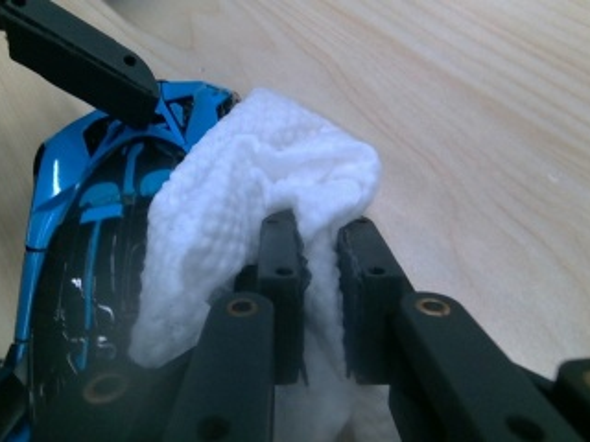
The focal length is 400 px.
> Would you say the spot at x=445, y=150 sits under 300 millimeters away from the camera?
yes
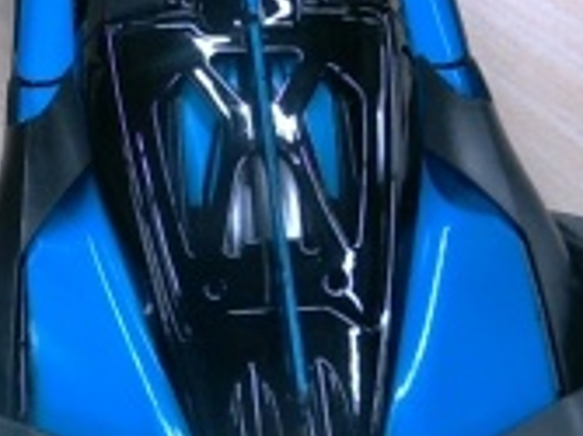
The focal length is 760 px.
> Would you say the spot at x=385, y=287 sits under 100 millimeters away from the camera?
yes
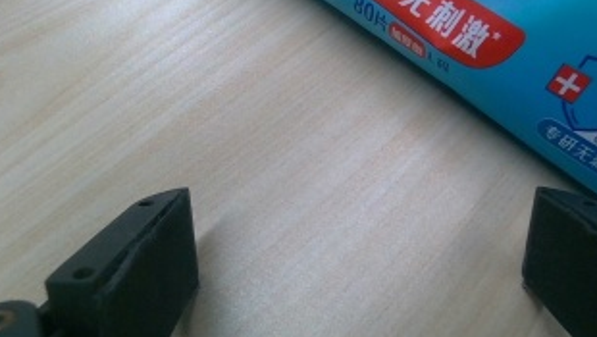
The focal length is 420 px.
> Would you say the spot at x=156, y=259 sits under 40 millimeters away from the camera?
no
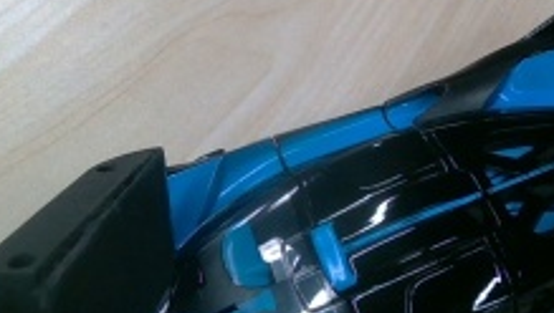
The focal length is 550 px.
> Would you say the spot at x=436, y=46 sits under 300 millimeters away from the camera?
yes
